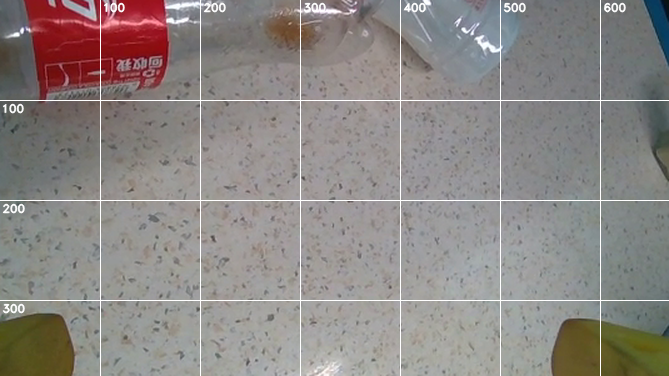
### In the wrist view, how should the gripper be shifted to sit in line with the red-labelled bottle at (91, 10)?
73 millimetres left / 46 millimetres up.

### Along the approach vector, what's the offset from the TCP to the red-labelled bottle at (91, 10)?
98 millimetres.

